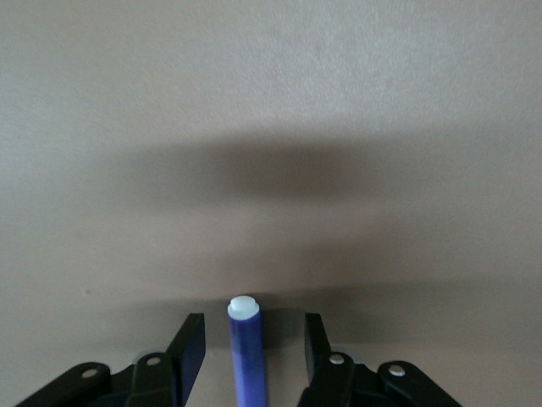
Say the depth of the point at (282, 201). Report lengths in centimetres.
14.6 centimetres
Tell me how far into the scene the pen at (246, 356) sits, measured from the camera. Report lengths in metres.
0.160 metres
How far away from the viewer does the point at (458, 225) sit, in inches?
5.5 inches
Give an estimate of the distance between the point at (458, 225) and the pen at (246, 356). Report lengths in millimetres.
115 millimetres
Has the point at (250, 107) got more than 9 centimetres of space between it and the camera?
Yep
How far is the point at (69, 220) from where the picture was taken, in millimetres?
160 millimetres
